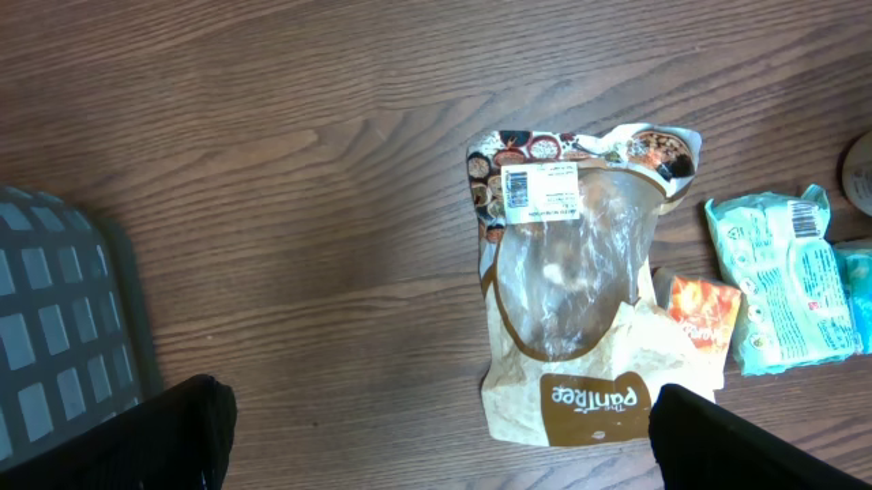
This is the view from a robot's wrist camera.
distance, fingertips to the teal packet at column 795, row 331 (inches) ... 12.1
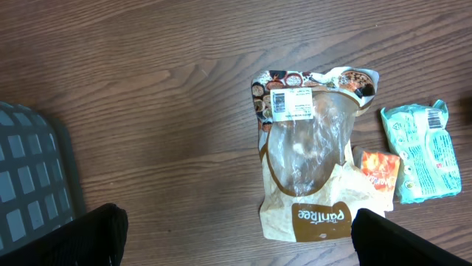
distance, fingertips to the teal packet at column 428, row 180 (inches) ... 12.1
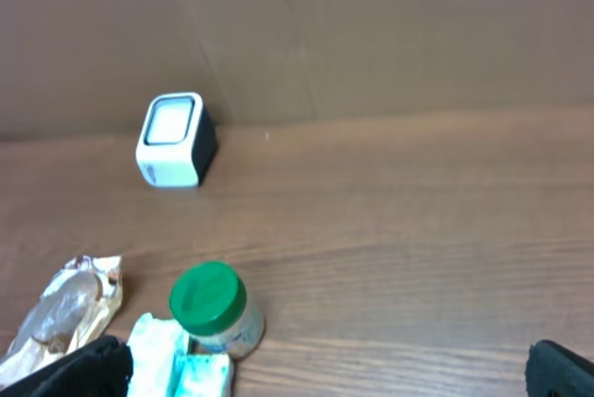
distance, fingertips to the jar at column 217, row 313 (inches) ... 10.8
